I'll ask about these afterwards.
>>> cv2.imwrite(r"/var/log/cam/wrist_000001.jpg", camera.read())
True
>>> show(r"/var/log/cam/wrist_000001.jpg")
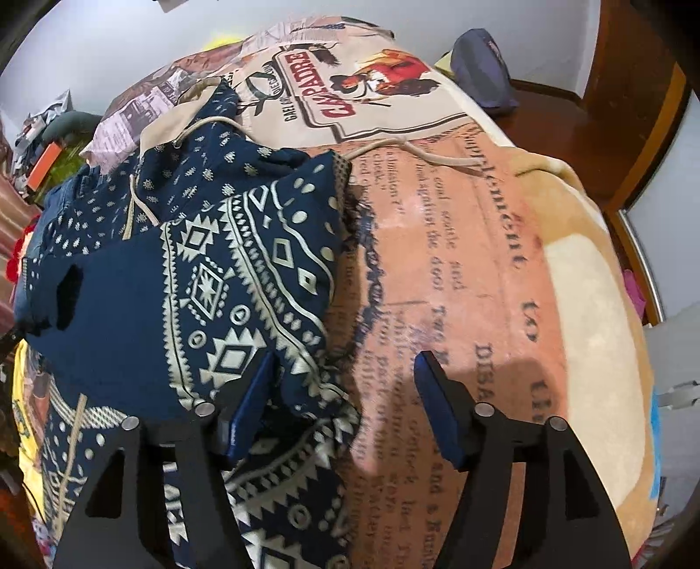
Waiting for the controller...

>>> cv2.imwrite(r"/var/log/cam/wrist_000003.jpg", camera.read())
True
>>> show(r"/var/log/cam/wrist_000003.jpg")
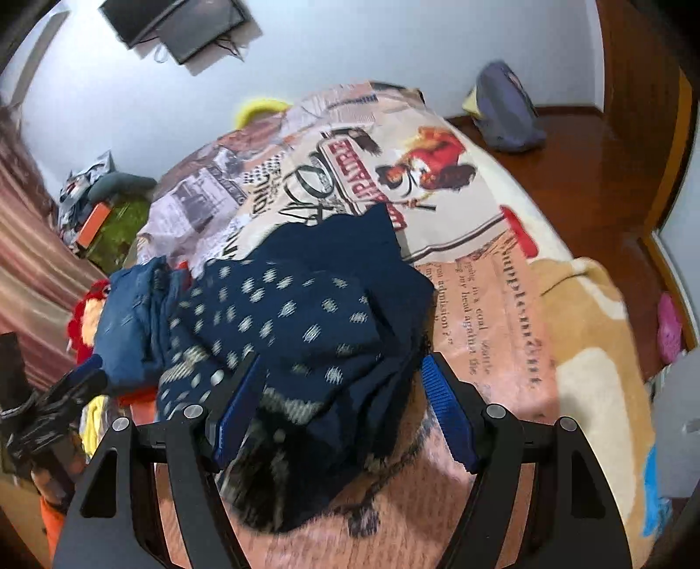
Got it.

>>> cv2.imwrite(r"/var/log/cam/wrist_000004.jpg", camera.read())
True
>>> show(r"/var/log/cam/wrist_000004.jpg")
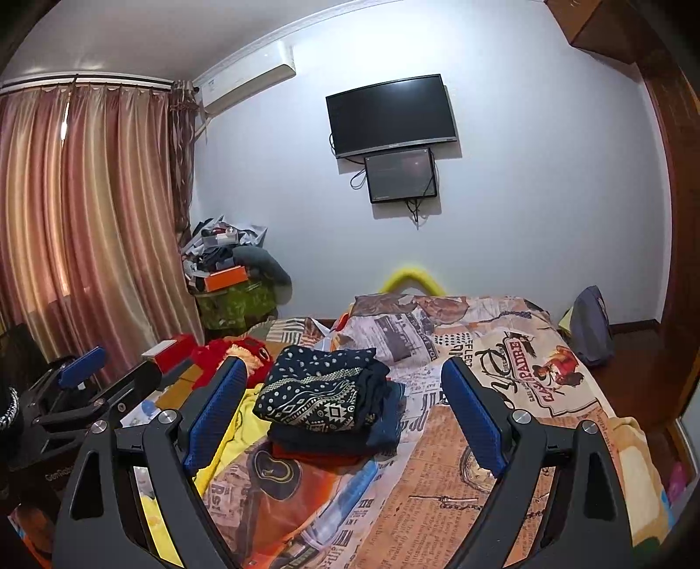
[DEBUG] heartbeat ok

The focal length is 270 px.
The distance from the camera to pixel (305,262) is 188.6 cm.
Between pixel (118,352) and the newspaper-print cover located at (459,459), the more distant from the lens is pixel (118,352).
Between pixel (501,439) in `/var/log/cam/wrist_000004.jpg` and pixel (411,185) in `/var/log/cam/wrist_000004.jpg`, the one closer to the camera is pixel (501,439) in `/var/log/cam/wrist_000004.jpg`.
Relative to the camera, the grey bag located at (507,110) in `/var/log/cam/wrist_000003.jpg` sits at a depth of 86.3 cm.
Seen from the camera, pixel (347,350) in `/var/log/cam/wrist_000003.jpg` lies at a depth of 16.6 cm.
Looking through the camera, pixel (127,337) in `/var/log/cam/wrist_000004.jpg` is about 128.8 cm away.
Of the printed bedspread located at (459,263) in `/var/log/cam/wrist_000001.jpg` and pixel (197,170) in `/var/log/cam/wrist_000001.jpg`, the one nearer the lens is the printed bedspread located at (459,263) in `/var/log/cam/wrist_000001.jpg`.
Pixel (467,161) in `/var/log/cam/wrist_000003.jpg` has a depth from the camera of 36.2 cm.
